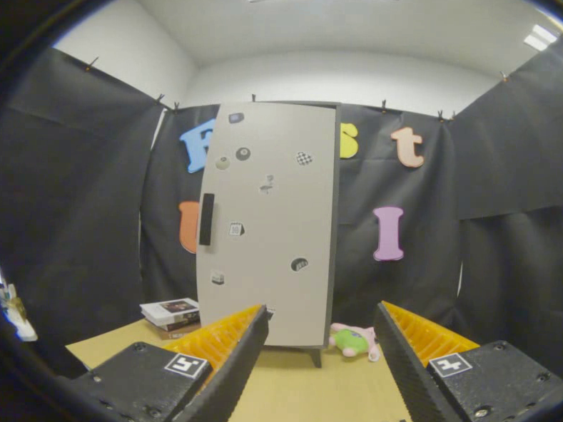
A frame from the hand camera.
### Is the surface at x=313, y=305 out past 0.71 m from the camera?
No

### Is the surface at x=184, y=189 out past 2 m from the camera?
No

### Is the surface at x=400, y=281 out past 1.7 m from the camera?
No

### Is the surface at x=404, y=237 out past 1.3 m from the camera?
No

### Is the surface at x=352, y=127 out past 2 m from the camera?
No

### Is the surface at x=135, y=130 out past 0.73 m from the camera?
Yes

